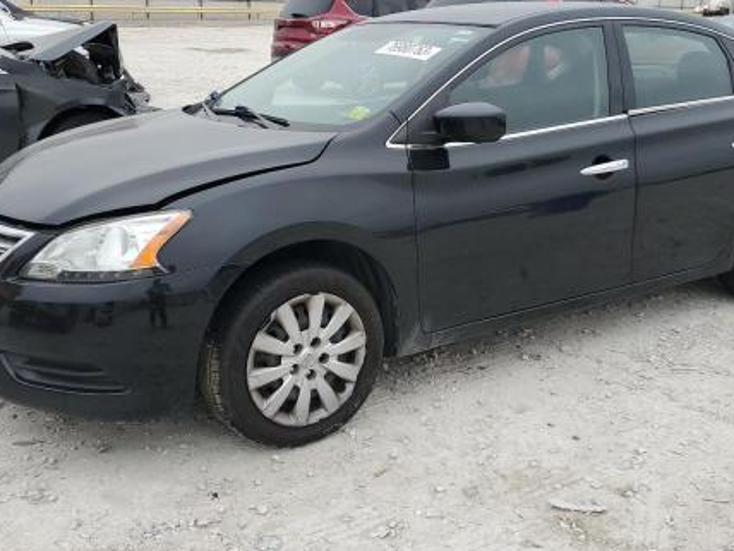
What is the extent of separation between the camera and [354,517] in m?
3.11

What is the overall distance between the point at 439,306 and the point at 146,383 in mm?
1220

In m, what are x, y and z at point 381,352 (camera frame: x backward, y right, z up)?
(-3.61, 0.06, -0.31)

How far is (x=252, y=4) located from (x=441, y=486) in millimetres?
37582

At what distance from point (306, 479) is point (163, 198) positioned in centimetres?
113

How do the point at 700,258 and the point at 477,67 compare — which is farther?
the point at 700,258

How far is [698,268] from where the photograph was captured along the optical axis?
4622 millimetres

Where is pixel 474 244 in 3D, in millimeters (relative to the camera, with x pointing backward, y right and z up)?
(-3738, 446, 128)

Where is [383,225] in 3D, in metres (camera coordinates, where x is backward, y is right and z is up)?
(-3.49, 0.06, 0.19)

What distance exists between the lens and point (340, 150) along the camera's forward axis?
351cm

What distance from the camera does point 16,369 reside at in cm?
322

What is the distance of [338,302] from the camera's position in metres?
3.43

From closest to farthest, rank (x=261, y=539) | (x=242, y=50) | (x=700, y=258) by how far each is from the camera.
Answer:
1. (x=261, y=539)
2. (x=700, y=258)
3. (x=242, y=50)

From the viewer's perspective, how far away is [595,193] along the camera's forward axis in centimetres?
404

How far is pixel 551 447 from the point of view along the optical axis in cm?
354

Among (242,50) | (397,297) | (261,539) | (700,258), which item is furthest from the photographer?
(242,50)

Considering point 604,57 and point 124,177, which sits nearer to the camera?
point 124,177

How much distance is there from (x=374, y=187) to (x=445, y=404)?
101 centimetres

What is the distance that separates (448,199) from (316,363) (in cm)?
85

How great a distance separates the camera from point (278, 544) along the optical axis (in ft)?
9.74

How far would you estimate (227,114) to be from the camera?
4183 millimetres

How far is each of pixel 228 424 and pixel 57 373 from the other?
0.63 metres
